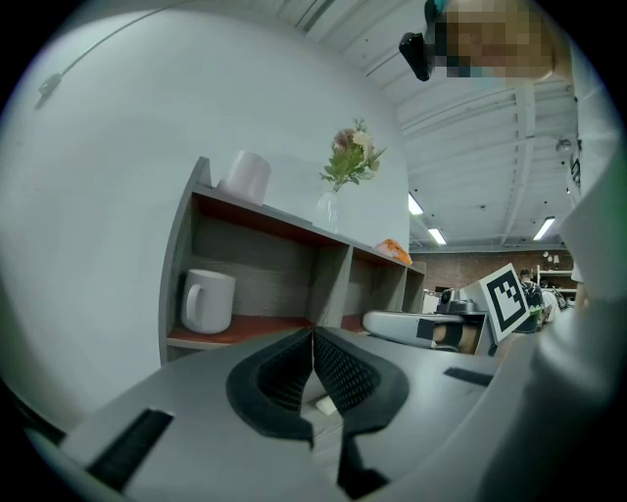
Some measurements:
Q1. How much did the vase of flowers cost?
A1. The photo doesn't show a price, so I can't tell what it cost.

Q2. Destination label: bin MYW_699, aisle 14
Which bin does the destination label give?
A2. Bin MYW_699

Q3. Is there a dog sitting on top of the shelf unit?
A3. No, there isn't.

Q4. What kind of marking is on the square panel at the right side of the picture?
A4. It has a blocky black-and-white pattern, like a square code marker.

Q5. camera distance: the cup near 246,176 less than the mug near 209,300? Return a boolean.
A5. false

